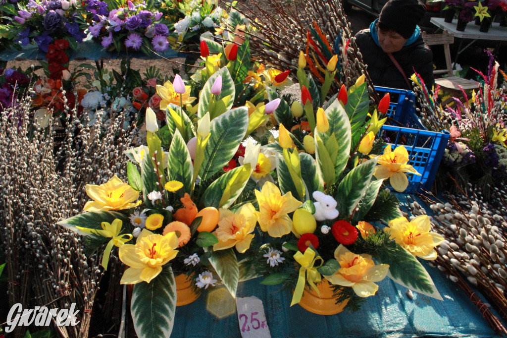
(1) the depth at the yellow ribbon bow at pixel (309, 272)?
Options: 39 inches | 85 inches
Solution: 39 inches
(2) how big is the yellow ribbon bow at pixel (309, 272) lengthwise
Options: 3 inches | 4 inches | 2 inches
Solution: 4 inches
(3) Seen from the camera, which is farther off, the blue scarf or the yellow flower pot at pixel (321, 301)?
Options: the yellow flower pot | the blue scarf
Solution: the blue scarf
